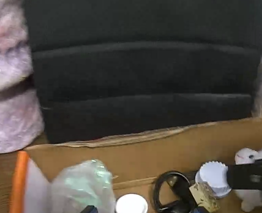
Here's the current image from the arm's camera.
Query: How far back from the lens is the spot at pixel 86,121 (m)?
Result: 0.283 m
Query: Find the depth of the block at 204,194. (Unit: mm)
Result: 212 mm
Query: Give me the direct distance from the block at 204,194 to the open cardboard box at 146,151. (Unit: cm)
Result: 6.7 cm
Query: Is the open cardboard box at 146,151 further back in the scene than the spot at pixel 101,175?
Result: yes
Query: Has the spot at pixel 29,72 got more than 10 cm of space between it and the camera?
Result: yes
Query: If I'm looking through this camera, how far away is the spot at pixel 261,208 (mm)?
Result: 211 mm
